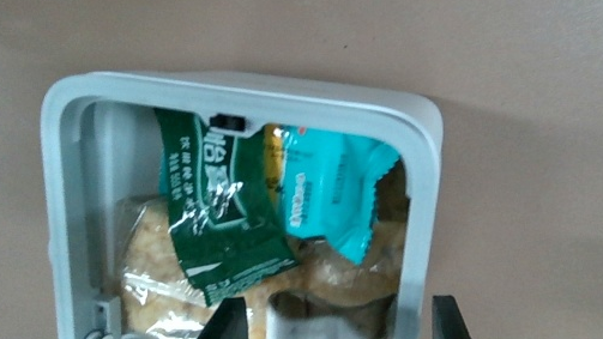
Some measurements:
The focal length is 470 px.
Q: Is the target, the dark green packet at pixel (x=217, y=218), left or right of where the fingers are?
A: left
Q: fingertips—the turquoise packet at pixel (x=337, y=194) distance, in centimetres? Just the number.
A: 4.3
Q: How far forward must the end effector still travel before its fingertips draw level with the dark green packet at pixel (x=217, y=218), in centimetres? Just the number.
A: 2.4
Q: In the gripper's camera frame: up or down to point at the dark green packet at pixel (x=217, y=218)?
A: up
